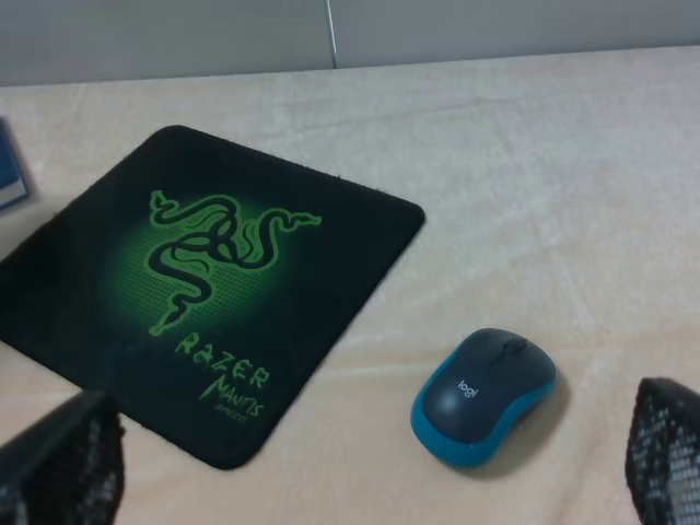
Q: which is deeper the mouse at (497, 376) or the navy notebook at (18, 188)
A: navy notebook
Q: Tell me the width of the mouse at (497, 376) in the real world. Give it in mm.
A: 52
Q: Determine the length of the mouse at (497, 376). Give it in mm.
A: 90
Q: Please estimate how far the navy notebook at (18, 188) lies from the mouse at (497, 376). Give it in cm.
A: 45.5
